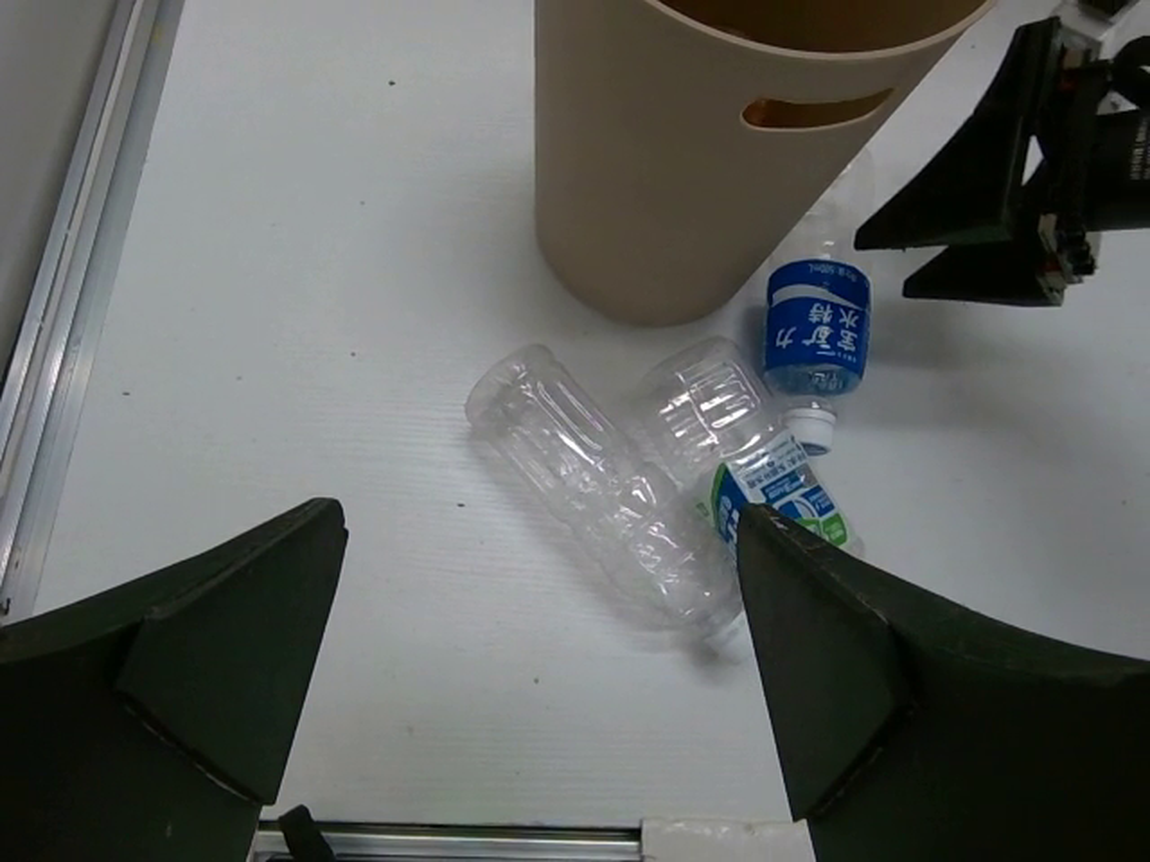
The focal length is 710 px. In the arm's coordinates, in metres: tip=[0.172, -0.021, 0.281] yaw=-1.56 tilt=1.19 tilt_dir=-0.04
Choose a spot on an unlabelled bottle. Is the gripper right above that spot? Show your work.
Unlabelled bottle: at (584, 458)
Going straight down, the gripper lands at: (493, 607)
Error right in the picture ~ 0.052 m
Error up in the picture ~ 0.088 m
Picture right, in the arm's axes = (cos(yaw), sin(yaw)) = (cos(-1.56), sin(-1.56)) = (0.011, -1.000)
Picture up, in the arm's axes = (-sin(yaw), cos(yaw)) = (1.000, 0.011)
Move = error right * picture right + error up * picture up = 0.052 * (0.011, -1.000) + 0.088 * (1.000, 0.011) = (0.089, -0.051) m
New position = tip + move = (0.172, -0.021) + (0.089, -0.051) = (0.261, -0.072) m
Length of the move = sqrt(0.089**2 + (-0.051)**2) = 0.103 m
Lined up (within 0.02 m)? 0.103 >= 0.02, so no
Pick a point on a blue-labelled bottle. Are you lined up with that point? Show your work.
Blue-labelled bottle: at (818, 331)
Going straight down, the gripper lands at: (493, 607)
Error right in the picture ~ 0.184 m
Error up in the picture ~ 0.157 m
Picture right, in the arm's axes = (cos(yaw), sin(yaw)) = (cos(-1.56), sin(-1.56)) = (0.011, -1.000)
Picture up, in the arm's axes = (-sin(yaw), cos(yaw)) = (1.000, 0.011)
Move = error right * picture right + error up * picture up = 0.184 * (0.011, -1.000) + 0.157 * (1.000, 0.011) = (0.159, -0.182) m
New position = tip + move = (0.172, -0.021) + (0.159, -0.182) = (0.331, -0.203) m
Length of the move = sqrt(0.159**2 + (-0.182)**2) = 0.242 m
Lined up (within 0.02 m)? 0.242 >= 0.02, so no
